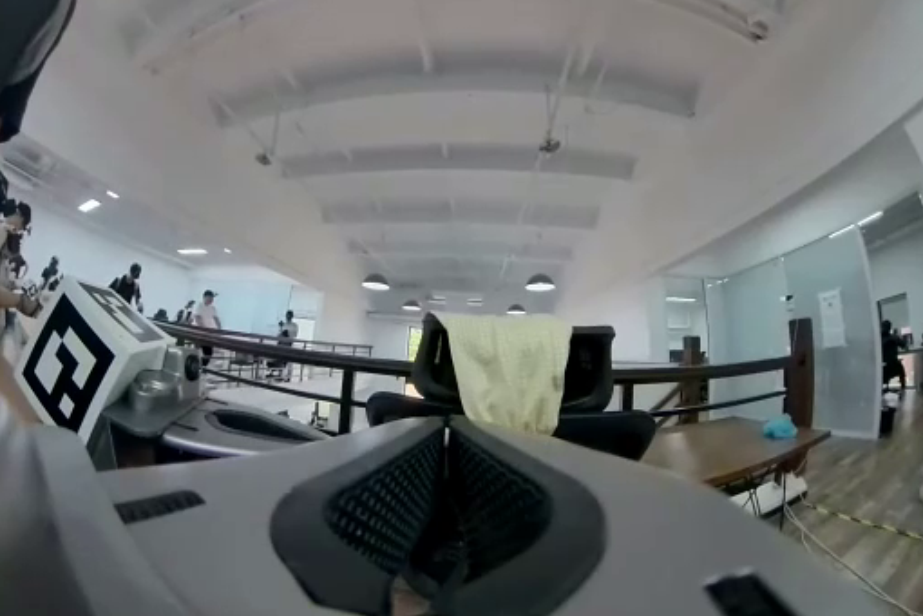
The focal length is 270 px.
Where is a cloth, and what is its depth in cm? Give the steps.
Pixel: (511, 363)
Edge pixels: (456, 375), (563, 375)
Apparent size = 563 - 456 = 107 px
Physical size: about 12.0 cm
Distance = focal length * physical size / apparent size = 270 * 12.0 / 107 = 30.3 cm
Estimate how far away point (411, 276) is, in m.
6.58
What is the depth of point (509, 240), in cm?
537.2
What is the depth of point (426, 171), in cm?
386.7
